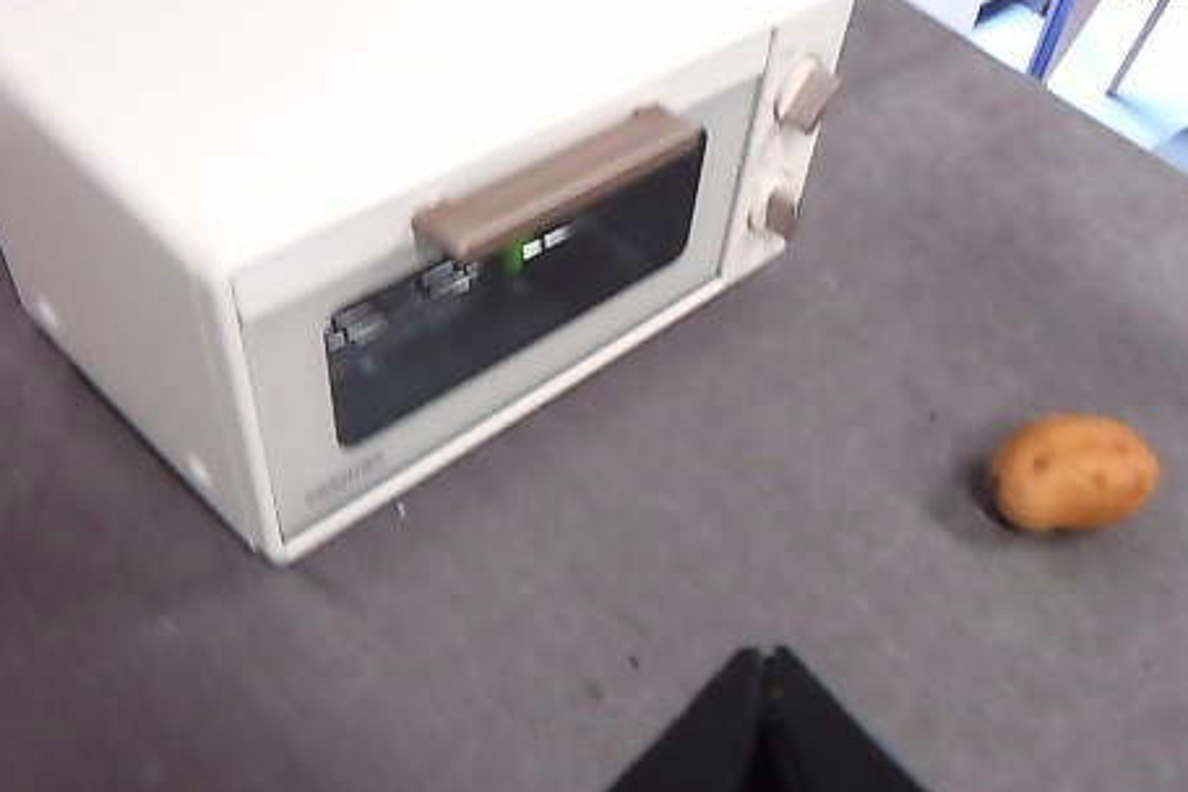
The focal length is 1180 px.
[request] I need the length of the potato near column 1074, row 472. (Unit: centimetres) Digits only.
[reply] 8.9
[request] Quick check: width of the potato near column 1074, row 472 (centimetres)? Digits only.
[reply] 6.2
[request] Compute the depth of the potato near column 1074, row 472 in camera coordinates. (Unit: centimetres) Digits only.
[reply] 62.7
